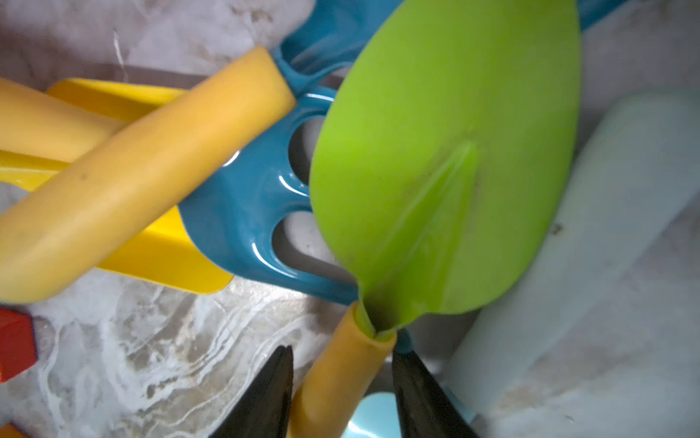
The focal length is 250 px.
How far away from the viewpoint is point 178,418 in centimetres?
13.2

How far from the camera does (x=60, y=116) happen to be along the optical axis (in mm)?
75

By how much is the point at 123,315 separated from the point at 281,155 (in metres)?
0.117

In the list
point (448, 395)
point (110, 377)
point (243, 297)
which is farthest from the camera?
point (110, 377)

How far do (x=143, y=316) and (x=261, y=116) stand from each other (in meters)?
0.116

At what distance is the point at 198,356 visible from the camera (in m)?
0.121

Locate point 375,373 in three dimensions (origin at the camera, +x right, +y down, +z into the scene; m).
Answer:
(0.009, 0.042, 0.072)

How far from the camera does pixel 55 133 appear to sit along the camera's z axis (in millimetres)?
74

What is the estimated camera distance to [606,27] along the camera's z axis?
0.073m

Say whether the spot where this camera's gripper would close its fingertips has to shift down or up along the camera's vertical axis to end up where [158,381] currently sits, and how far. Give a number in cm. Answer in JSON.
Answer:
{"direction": "down", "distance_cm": 3.0}

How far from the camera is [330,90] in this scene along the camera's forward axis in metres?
0.077

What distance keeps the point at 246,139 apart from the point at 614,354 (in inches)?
5.85

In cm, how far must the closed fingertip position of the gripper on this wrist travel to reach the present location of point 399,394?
2.2

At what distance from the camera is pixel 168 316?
0.389 feet

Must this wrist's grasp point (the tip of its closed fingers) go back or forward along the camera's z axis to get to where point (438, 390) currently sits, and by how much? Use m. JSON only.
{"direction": "back", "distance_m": 0.025}

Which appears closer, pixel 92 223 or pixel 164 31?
pixel 92 223

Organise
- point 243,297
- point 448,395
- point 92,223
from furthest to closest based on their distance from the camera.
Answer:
point 243,297, point 448,395, point 92,223

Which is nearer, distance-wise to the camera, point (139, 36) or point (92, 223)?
point (92, 223)

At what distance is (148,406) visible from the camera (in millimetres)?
133

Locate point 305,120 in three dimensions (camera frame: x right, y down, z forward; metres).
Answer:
(-0.013, -0.031, 0.084)

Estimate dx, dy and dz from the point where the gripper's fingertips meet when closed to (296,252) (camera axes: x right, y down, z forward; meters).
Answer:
(-0.021, -0.037, 0.007)

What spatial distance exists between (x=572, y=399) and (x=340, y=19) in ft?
0.504

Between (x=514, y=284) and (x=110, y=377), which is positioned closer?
(x=514, y=284)

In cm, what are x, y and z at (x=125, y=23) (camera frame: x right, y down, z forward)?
(-8.3, -6.9, 9.3)

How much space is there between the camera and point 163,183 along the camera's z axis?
0.070 metres

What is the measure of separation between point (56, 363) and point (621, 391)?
27.1cm

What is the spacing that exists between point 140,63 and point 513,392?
193 mm
